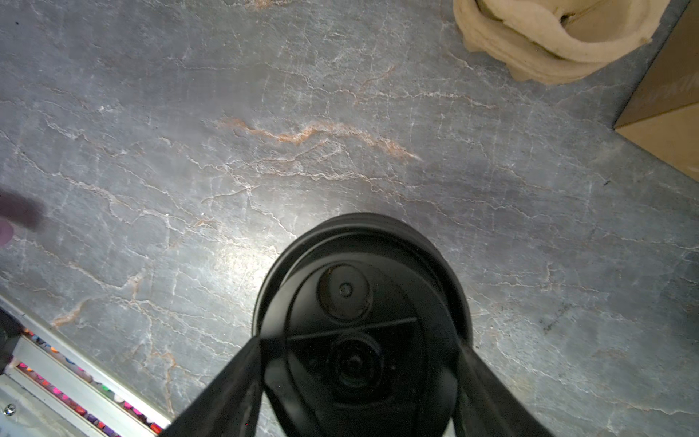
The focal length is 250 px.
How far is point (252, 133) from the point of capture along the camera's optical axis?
0.701 feet

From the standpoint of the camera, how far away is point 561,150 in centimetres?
19.2

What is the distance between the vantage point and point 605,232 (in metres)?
0.190

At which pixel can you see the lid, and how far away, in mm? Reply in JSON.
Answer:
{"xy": [352, 246], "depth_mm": 88}

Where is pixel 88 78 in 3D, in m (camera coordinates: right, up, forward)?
(-0.246, 0.114, 0.227)

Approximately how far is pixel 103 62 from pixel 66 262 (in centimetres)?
17.8

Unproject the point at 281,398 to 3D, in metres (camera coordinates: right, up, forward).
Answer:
(-0.026, -0.063, 0.087)

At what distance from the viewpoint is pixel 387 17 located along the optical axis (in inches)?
7.96

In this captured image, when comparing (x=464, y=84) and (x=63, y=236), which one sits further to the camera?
(x=63, y=236)

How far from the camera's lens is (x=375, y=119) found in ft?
0.670

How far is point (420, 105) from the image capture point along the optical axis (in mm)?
201

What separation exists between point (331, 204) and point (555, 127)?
0.186 m

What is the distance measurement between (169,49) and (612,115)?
14.66 inches

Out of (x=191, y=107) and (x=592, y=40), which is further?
(x=191, y=107)

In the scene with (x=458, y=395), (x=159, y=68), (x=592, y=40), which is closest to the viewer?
(x=458, y=395)

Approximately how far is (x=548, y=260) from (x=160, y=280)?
33.2cm

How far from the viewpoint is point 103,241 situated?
8.96 inches

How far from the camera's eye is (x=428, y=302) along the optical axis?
0.082 m
